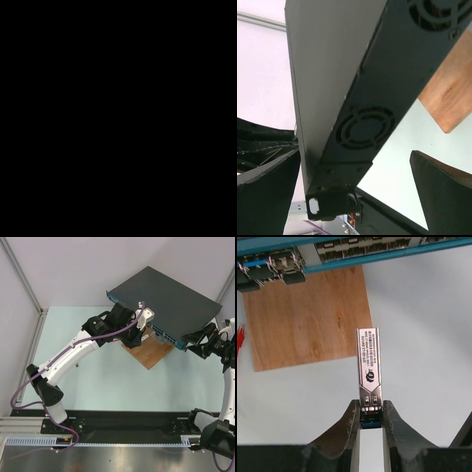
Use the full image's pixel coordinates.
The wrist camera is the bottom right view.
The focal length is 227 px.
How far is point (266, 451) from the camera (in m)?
0.034
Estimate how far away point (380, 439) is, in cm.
42.4
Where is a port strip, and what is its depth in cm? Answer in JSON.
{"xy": [275, 263], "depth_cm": 12.2}
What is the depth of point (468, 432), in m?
0.440
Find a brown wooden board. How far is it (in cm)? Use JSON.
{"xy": [306, 318], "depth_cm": 40.2}
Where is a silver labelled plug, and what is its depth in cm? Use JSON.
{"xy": [368, 365], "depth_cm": 13.1}
